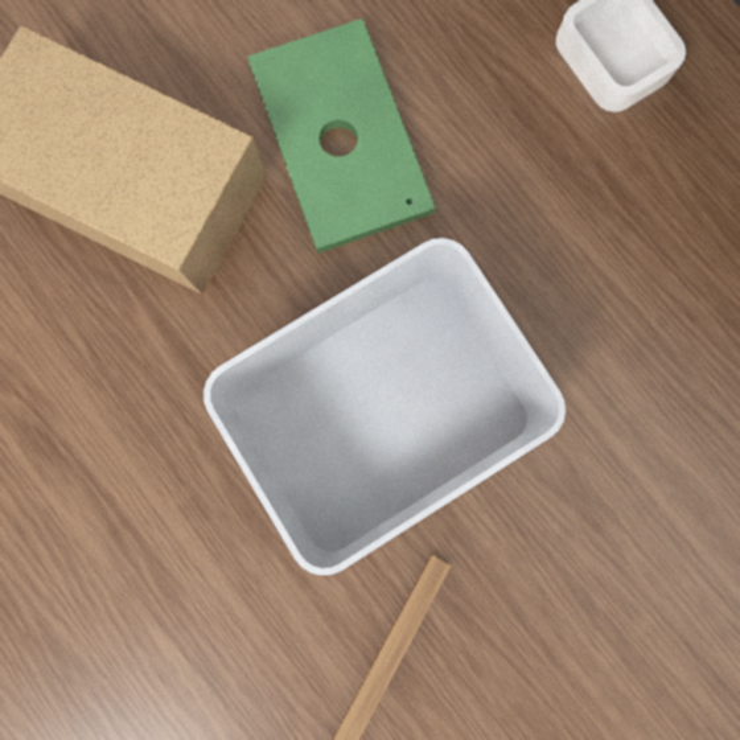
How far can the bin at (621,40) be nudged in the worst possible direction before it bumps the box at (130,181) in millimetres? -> 239
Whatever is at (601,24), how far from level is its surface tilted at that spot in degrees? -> 0
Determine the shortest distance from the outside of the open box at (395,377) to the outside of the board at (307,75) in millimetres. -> 42
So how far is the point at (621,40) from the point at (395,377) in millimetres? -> 303
